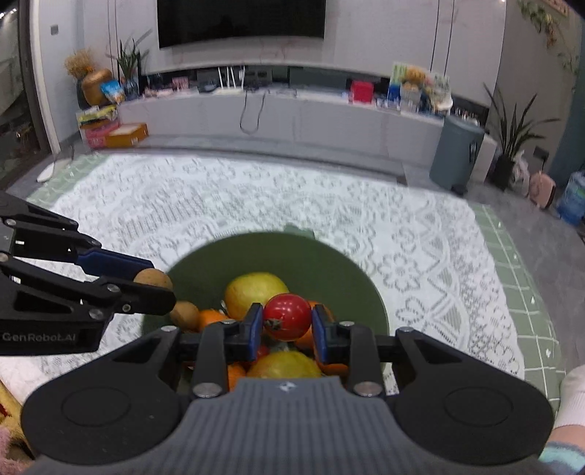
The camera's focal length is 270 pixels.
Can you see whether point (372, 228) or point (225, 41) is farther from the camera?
point (225, 41)

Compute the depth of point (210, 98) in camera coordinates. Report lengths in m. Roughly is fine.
1.6

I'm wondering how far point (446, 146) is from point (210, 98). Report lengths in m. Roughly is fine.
1.5

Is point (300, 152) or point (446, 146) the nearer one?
point (446, 146)

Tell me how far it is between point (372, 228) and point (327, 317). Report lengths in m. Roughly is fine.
0.3

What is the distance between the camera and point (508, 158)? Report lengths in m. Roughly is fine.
1.3

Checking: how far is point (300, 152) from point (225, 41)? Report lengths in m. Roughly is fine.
1.0

